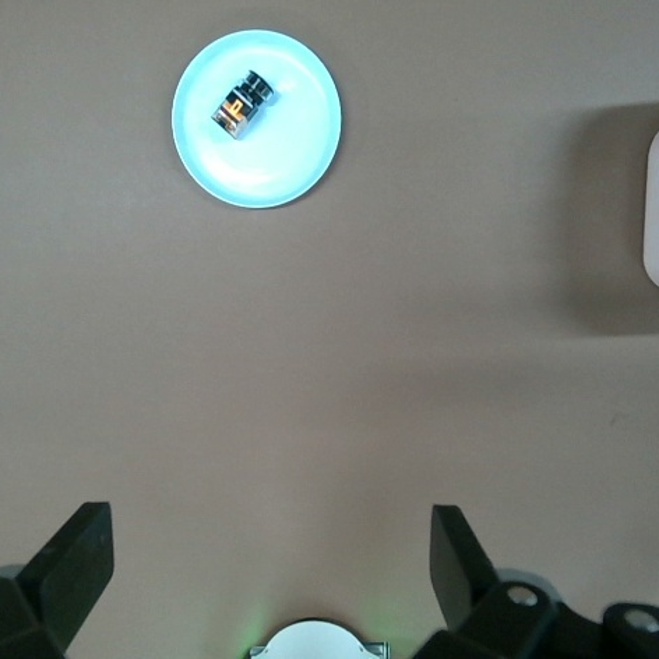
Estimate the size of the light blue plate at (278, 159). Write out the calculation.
True span ≈ 18.6 cm
Edges: (256, 31), (256, 207)
Span in the image = 207 - 31 = 176 px
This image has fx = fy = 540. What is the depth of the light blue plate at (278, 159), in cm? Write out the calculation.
Distance from the camera = focal length * true span / span in the image = 540 * 18.6 / 176 = 57.1 cm
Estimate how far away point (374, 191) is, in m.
0.617
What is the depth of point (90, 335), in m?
0.657
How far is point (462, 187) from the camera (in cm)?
61.3
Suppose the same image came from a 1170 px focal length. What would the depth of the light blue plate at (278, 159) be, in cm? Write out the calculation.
Distance from the camera = focal length * true span / span in the image = 1170 * 18.6 / 176 = 123.6 cm
